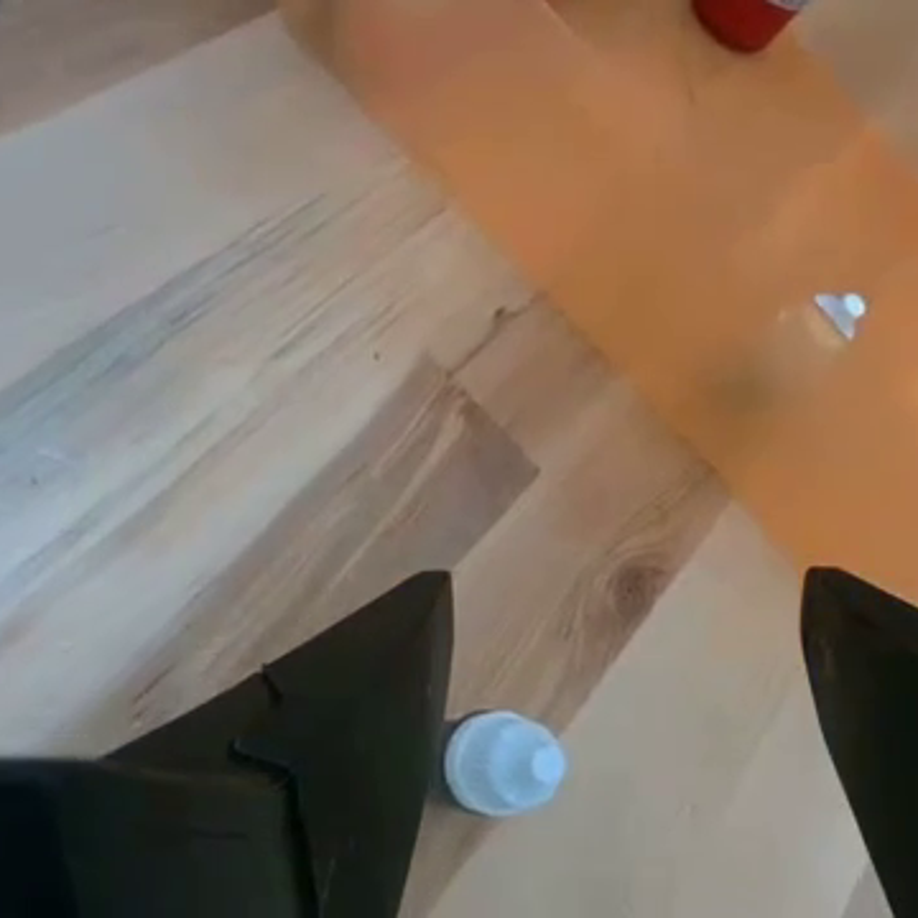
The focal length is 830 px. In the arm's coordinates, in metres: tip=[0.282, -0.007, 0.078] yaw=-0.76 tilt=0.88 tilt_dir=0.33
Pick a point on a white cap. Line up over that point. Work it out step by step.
White cap: at (498, 763)
Spot straight below the gripper: (421, 689)
Error right in the picture ≈ 0.001 m
Error up in the picture ≈ -0.017 m
Picture right, in the arm's axes = (cos(yaw), sin(yaw)) = (cos(-0.76), sin(-0.76)) = (0.725, -0.689)
Picture up, in the arm's axes = (-sin(yaw), cos(yaw)) = (0.689, 0.725)
Move = error right * picture right + error up * picture up = 0.001 * (0.725, -0.689) + (-0.017) * (0.689, 0.725) = (-0.011, -0.013) m
Goal = tip + move = (0.282, -0.007) + (-0.011, -0.013) = (0.271, -0.020) m
Length of the move = sqrt((-0.011)^2 + (-0.013)^2) = 0.017 m
Lined up to begin with (within 0.02 m)? 0.017 < 0.02, so yes
